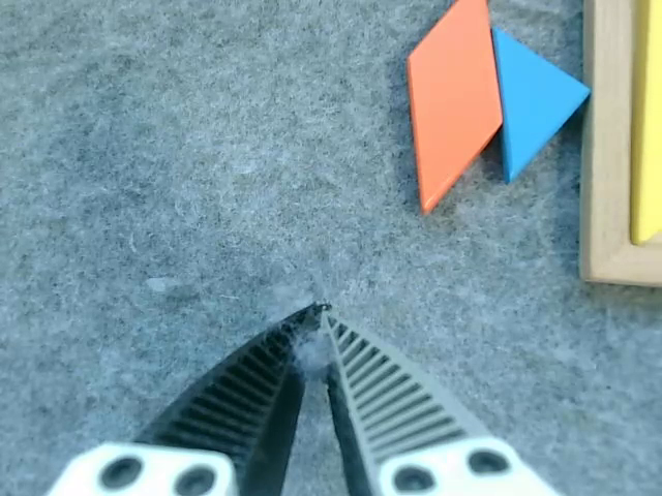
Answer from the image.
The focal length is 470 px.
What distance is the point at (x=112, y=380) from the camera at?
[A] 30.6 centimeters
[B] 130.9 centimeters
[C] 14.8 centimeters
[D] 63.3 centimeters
C
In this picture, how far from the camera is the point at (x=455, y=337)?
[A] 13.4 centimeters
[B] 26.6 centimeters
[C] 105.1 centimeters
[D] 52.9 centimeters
A
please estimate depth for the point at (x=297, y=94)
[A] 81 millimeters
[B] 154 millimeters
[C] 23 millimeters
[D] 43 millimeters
B
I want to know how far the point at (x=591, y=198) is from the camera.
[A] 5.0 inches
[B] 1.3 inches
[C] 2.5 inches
A
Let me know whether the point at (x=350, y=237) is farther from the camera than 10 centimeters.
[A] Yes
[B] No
A
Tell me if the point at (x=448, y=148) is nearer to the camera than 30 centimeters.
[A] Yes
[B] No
A
